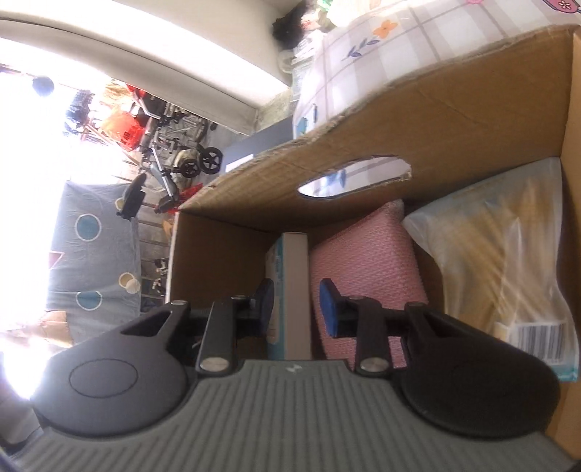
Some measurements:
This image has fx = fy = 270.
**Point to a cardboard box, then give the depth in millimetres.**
(435,120), 108 mm

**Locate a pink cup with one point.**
This photo doesn't show any pink cup.

